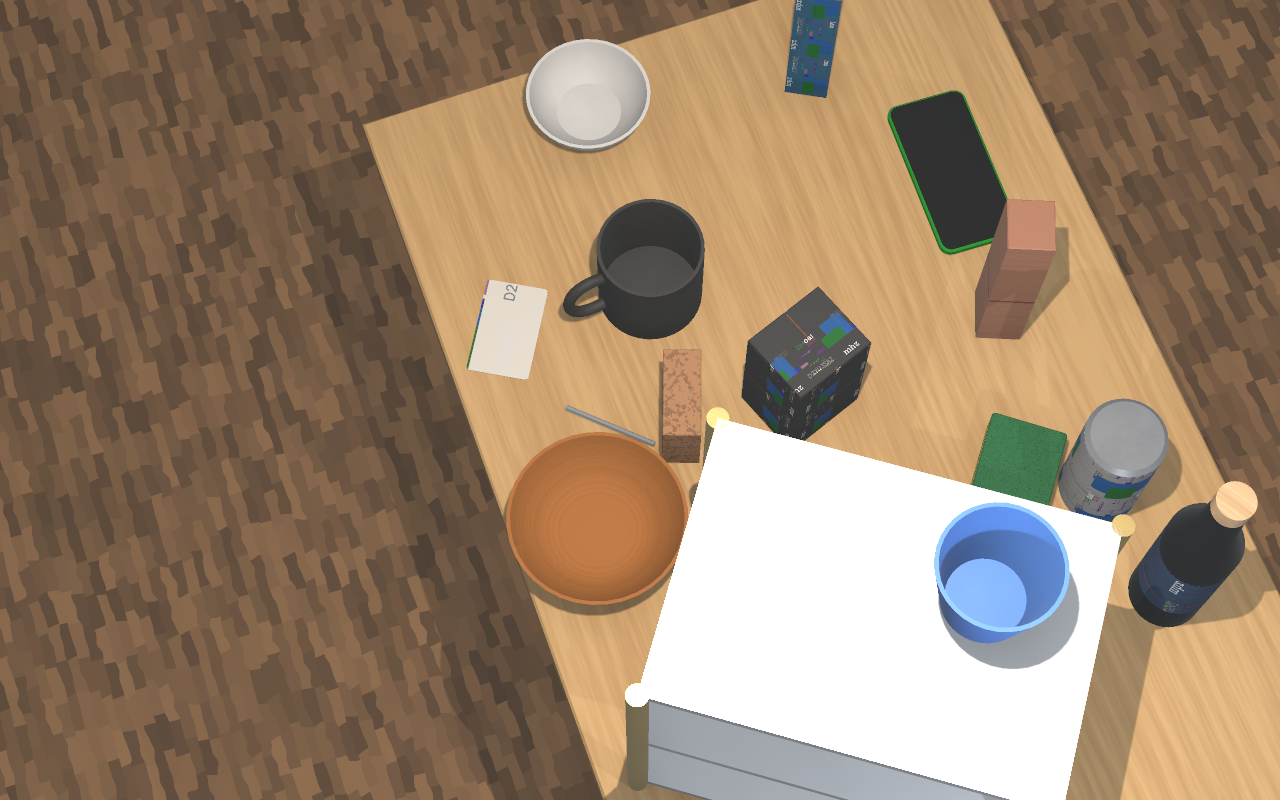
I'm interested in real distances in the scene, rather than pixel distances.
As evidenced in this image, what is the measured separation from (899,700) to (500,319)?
57.3cm

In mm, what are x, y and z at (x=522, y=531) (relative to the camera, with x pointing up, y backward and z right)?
(-108, -1771, -96)

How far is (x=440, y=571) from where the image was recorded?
2.578 meters

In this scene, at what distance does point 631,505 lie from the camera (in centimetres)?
179.9

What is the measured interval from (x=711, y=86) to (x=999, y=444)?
1.395 feet

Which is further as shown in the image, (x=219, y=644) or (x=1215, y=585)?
(x=219, y=644)

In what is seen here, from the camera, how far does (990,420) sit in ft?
5.907

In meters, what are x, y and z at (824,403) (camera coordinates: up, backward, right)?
(-0.003, -1.771, 0.151)

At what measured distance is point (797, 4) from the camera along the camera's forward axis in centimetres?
180.9

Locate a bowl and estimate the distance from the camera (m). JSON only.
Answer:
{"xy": [597, 518], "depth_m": 1.795}

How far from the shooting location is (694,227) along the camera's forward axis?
1.803 meters

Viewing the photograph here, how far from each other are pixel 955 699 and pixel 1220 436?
1.295 m

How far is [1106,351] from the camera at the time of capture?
185.4 centimetres

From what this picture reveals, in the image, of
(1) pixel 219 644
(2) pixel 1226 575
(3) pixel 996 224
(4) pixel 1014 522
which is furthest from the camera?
(1) pixel 219 644

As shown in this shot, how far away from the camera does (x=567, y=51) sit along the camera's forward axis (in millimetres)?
1927

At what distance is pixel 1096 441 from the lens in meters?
1.694

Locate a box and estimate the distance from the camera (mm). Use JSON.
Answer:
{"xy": [681, 406], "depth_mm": 1764}

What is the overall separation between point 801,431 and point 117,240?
125.7cm
